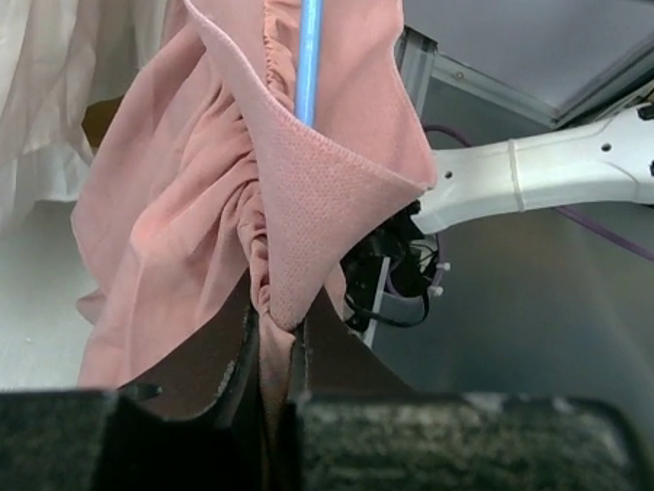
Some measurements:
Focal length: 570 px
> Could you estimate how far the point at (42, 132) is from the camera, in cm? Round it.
32
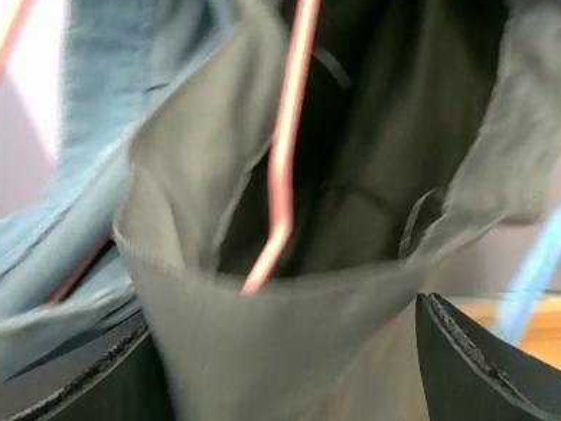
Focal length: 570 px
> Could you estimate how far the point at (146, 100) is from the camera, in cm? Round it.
30
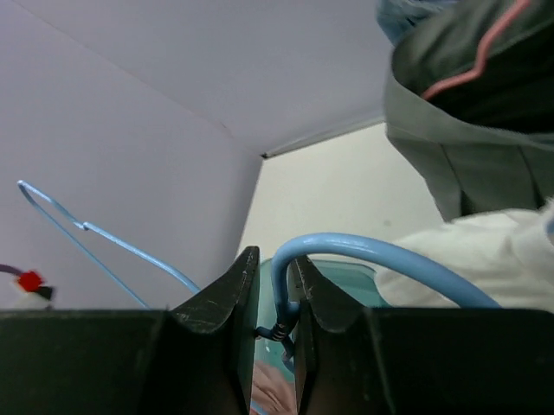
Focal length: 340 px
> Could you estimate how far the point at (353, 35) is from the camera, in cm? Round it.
63
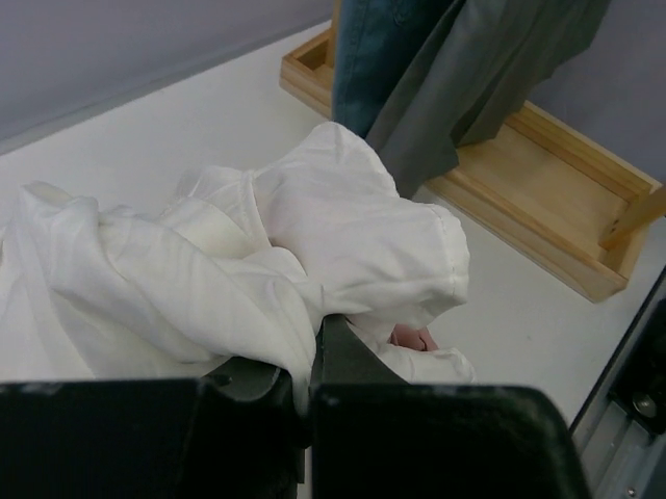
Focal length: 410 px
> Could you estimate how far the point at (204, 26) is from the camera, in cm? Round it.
62
